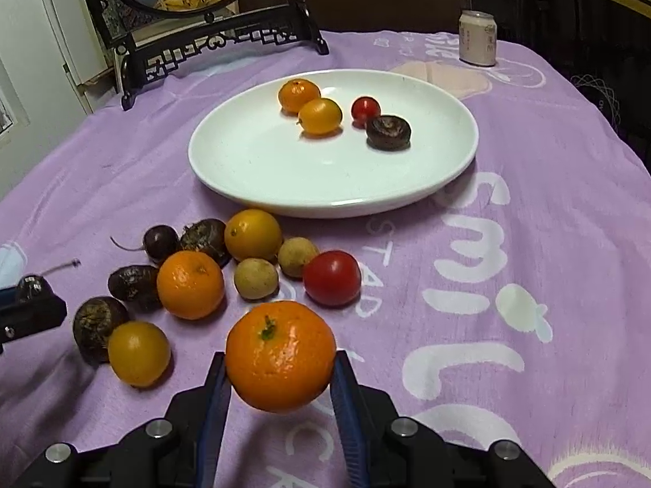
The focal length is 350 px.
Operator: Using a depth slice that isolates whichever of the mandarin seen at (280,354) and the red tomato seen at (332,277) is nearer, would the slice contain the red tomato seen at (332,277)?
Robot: No
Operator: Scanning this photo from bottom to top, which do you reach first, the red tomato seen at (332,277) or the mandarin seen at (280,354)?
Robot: The mandarin
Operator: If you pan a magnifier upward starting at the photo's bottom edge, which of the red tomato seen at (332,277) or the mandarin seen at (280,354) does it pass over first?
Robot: The mandarin
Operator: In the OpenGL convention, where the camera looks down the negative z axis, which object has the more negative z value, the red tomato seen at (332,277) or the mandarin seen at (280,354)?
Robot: The red tomato
